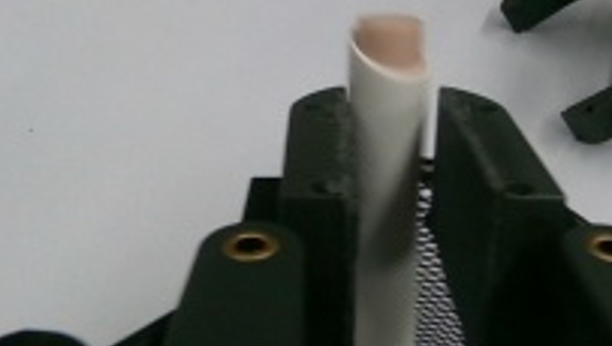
Looking at point (52, 317) and point (203, 166), the camera sits closer to point (52, 317).
The estimated depth of point (34, 130) from the camera is 25.8 cm.
Checking the white stick at pixel (381, 191) against point (393, 4), the one with less depth is the white stick at pixel (381, 191).
The image puts point (592, 37) at a depth of 33.4 cm.
Point (140, 176) sits 25.0 cm from the camera.
From the lens, point (480, 4) is about 34.2 cm away.
